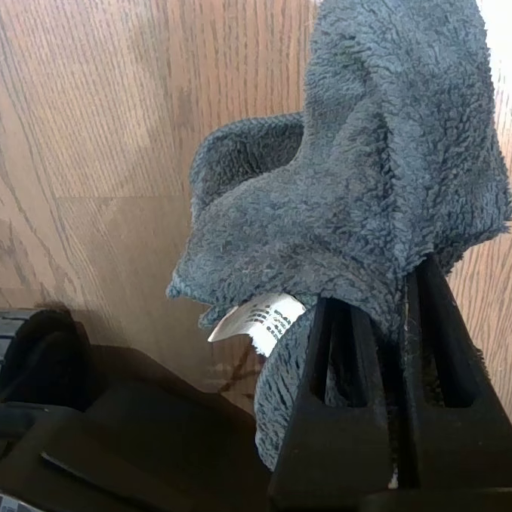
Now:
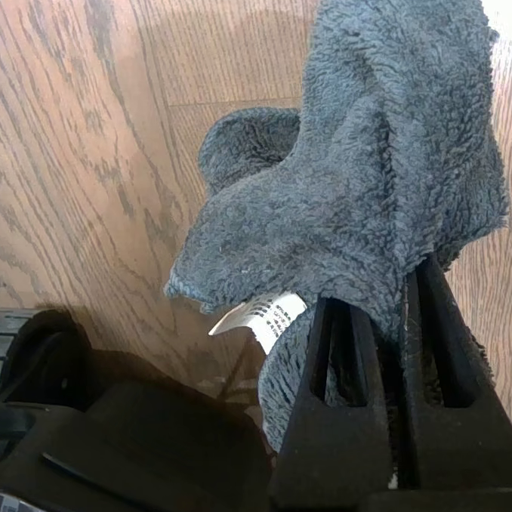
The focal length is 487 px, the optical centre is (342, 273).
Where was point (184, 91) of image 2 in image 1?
[68, 186]
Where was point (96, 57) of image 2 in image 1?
out of view
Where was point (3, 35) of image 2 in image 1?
out of view
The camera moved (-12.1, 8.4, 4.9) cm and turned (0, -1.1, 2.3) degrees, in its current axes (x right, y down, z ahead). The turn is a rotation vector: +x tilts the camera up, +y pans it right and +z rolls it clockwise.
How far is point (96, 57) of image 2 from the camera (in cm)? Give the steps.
In image 1: out of view, so can't triangulate
Depth ≈ 40.8 cm
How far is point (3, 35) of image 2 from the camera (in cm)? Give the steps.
In image 1: out of view, so can't triangulate
Depth ≈ 40.1 cm
